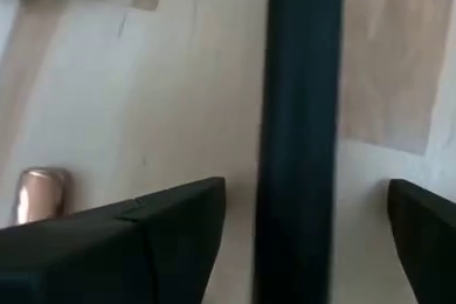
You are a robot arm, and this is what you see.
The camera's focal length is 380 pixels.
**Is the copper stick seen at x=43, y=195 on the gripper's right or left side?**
left

